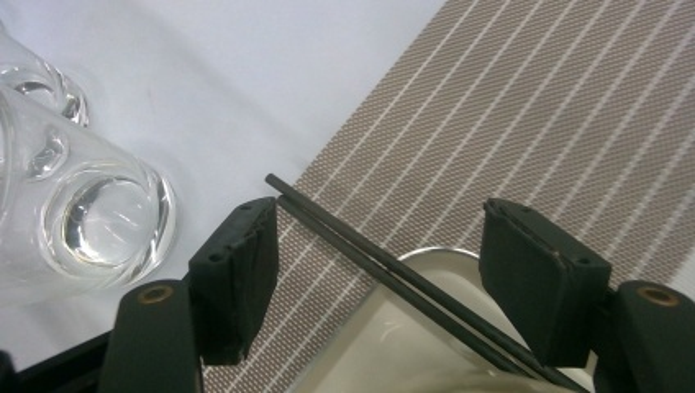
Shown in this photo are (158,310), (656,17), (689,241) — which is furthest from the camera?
(656,17)

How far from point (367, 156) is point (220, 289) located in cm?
11.3

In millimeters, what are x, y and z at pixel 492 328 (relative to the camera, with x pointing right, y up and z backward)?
(60, -54, -146)

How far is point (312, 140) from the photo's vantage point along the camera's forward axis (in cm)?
17.4

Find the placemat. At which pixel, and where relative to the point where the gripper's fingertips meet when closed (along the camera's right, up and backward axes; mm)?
(525, 105), offset (75, 49, -54)

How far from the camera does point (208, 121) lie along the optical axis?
181mm

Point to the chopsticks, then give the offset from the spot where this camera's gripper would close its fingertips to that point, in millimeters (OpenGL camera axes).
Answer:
(386, 271), offset (8, -26, -45)

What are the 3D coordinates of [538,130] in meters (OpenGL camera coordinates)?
(0.088, 0.031, -0.164)

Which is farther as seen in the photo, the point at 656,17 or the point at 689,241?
the point at 656,17

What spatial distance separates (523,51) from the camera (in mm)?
172

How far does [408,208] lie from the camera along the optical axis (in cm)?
16.2

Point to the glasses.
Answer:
[99,221]

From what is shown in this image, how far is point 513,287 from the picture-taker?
8.3cm

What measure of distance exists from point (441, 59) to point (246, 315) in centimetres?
15.3

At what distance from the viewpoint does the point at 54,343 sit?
0.167m

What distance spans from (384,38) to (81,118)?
16.4 centimetres

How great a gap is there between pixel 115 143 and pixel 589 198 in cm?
23.1

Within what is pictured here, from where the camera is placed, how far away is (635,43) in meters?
0.167

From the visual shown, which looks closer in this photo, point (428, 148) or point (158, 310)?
point (158, 310)

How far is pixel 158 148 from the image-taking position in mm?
181
